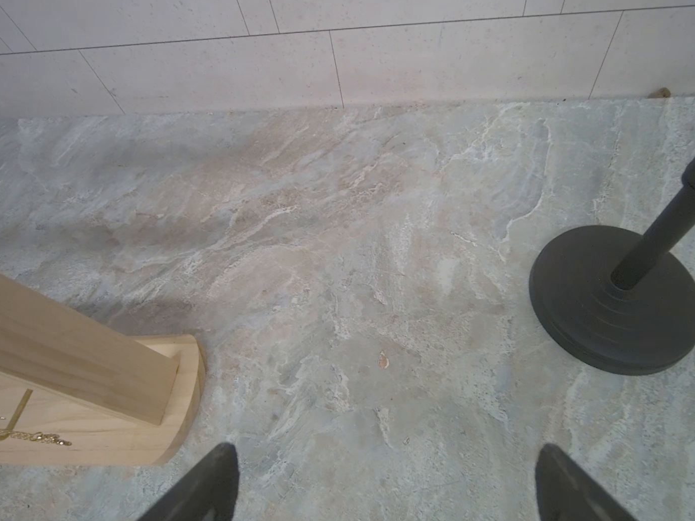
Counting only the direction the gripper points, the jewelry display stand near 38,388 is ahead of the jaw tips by 2.5in.
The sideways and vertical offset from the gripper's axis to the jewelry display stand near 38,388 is 6.9in to the left and 1.6in down.
